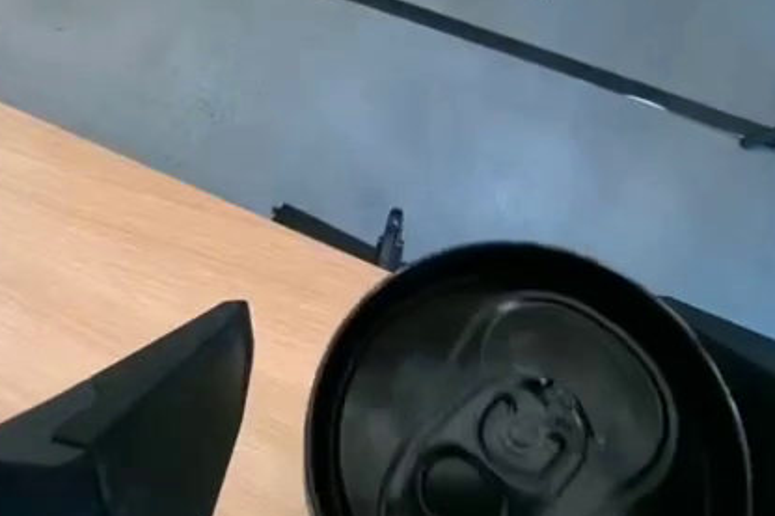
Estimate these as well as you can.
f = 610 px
the black can lateral offset:
0.7 cm to the right
